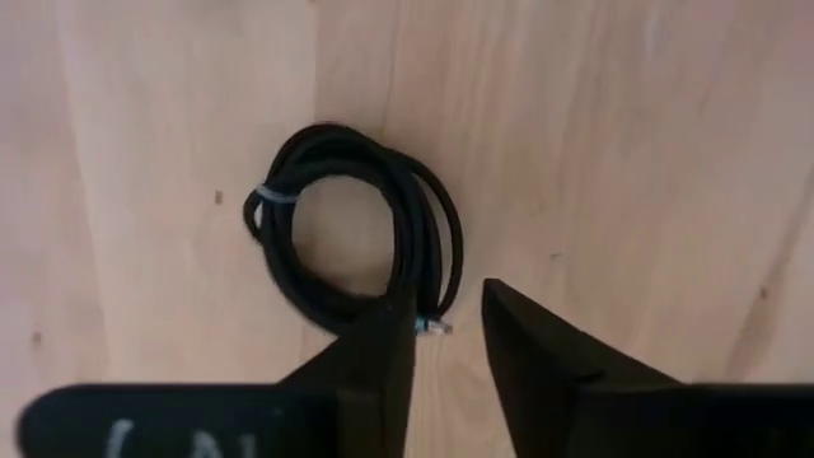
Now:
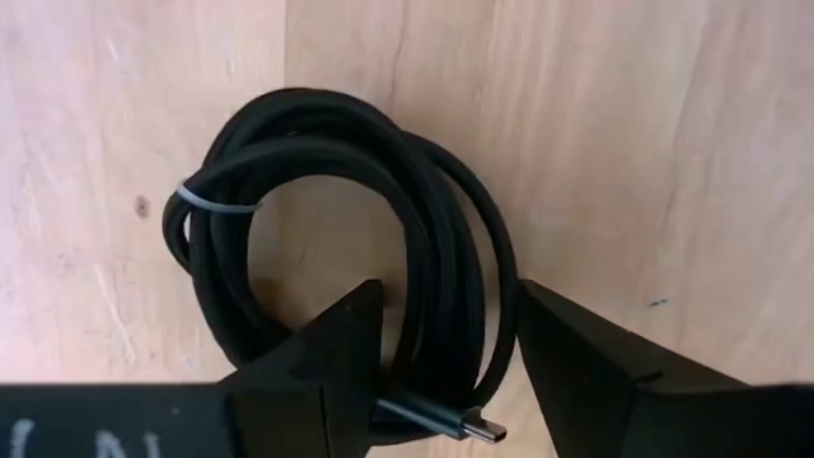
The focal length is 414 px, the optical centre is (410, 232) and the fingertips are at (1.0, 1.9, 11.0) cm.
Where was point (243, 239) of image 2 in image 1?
[290, 218]
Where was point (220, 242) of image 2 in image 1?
[280, 222]
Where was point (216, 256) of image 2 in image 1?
[278, 231]
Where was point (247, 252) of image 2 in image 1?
[292, 226]
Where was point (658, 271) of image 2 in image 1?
[555, 234]
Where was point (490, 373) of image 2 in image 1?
[447, 295]
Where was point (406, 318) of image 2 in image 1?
[393, 269]
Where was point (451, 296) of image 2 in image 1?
[420, 251]
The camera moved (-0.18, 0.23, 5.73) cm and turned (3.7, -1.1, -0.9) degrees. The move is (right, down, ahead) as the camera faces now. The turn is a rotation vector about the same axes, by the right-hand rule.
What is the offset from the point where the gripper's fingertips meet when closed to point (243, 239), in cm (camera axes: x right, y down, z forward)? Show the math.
Match in image 1: (290, 218)
Lens distortion: small
With the camera's turn undone = (290, 218) rotated by (-3.7, 1.1, 0.9) degrees = (299, 243)
Shift in x = 299 - 243 = 56 px
Pixels from centre = 299 - 410 = -111 px
Depth = (focal length · move right - pixels from centre · move ahead) / shift = (414 · (-0.18) - (-111) · 5.73) / 56 = (-74.52 - (-636.03)) / 56 = 561.51 / 56 = 10.0 cm
Right of the camera = (x - centre x) · depth / focal length = (243 - 410) · 10.0 / 414 = -4.0 cm
Down from the camera = (y - centre y) · depth / focal length = (239 - 232) · 10.0 / 414 = 0.2 cm
From the fingertips = (right, down, depth) - fingertips = (-4.0, 0.2, 10.0) - (1.0, 1.9, 11.0) = (-5.0, -1.7, -1.0) cm
Between the fingers? no
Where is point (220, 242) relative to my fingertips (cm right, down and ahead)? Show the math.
Match in image 1: (280, 222)
Lens distortion: small
With the camera's turn undone = (280, 222) rotated by (-3.7, 1.1, 0.9) degrees = (289, 247)
Shift in x = 289 - 220 = 69 px
Pixels from centre = 289 - 410 = -121 px
Depth = (focal length · move right - pixels from centre · move ahead) / shift = (414 · (-0.18) - (-121) · 5.73) / 69 = (-74.52 - (-693.33)) / 69 = 618.81 / 69 = 9.0 cm
Right of the camera = (x - centre x) · depth / focal length = (220 - 410) · 9.0 / 414 = -4.1 cm
Down from the camera = (y - centre y) · depth / focal length = (242 - 232) · 9.0 / 414 = 0.2 cm
From the fingertips = (right, down, depth) - fingertips = (-4.1, 0.2, 9.0) - (1.0, 1.9, 11.0) = (-5.1, -1.7, -2.0) cm
Between the fingers? no
